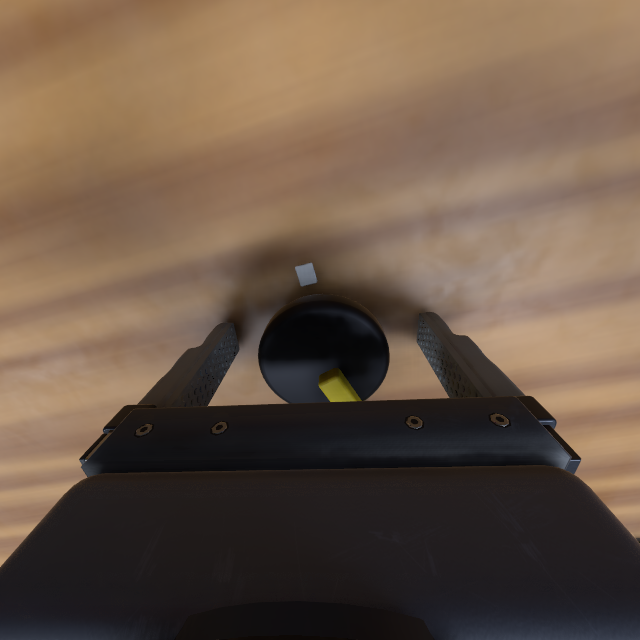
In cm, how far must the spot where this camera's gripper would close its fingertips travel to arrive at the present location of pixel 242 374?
6.6

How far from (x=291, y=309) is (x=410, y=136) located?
0.096 m

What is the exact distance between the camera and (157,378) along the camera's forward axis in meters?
0.185

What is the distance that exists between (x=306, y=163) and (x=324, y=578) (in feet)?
0.469

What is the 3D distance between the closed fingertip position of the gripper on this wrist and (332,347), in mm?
35

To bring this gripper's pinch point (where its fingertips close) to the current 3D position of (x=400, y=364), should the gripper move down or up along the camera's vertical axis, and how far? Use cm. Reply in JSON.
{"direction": "down", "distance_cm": 2.2}

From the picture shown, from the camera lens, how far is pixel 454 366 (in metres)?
0.111

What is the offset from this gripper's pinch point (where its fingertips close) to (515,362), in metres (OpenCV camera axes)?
(0.123, 0.020, 0.008)

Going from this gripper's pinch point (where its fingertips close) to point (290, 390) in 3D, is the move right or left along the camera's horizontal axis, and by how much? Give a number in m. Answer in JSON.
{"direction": "left", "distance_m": 0.019}

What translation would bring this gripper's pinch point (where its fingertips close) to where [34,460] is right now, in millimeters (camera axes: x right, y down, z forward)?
(-248, 113, 64)

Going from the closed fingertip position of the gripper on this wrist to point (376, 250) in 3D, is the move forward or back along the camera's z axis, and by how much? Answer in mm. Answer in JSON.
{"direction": "back", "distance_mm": 20}

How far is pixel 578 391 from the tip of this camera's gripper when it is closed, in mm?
178

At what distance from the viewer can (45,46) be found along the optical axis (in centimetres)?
11.1

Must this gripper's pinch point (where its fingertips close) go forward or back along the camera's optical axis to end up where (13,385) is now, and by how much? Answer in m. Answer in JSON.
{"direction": "forward", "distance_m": 0.028}

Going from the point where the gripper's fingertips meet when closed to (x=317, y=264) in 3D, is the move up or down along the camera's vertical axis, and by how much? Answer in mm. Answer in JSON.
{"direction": "up", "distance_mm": 38}

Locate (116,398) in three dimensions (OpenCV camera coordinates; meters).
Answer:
(-0.149, 0.058, 0.195)

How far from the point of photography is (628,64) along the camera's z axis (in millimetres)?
108

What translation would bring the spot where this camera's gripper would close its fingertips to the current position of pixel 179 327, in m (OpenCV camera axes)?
(-0.092, -0.003, 0.004)

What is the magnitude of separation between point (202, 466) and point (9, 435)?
27.9 centimetres

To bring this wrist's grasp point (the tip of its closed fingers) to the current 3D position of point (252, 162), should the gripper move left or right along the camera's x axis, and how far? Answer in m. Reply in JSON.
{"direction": "left", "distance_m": 0.036}
